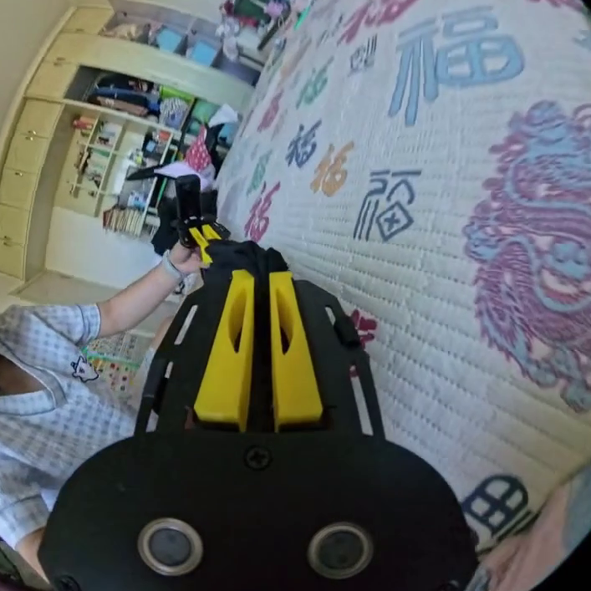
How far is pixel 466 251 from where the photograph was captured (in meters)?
0.113

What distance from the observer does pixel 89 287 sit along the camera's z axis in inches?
85.34

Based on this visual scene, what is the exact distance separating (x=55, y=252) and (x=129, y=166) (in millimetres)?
1491

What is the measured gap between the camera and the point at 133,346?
178.2 cm

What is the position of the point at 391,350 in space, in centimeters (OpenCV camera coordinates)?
(6.2, 3.5, 14.3)

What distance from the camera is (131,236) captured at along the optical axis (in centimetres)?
233.1

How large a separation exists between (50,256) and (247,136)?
3.173 metres

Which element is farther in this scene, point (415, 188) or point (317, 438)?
point (415, 188)

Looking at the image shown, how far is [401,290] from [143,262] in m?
3.167

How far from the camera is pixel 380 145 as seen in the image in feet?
0.569

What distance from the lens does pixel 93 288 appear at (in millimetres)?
2206

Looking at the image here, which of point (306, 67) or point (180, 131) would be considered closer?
point (306, 67)

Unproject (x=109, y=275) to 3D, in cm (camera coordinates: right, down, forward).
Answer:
(-237.1, -22.4, 240.3)

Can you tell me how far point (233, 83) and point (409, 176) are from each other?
2.688m

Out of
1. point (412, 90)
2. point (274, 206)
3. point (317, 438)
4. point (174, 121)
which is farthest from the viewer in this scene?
point (174, 121)

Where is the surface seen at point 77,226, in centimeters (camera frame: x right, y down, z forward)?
(-259.8, -79.1, 194.8)

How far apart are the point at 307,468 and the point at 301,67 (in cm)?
63.9

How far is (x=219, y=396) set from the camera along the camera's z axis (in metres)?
0.063

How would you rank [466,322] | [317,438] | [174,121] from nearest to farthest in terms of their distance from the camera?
[317,438] → [466,322] → [174,121]

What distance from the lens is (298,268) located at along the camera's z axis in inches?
9.73

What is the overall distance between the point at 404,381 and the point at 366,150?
7.56 inches

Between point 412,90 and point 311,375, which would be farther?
point 412,90

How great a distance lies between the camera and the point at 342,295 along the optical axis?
7.44 inches
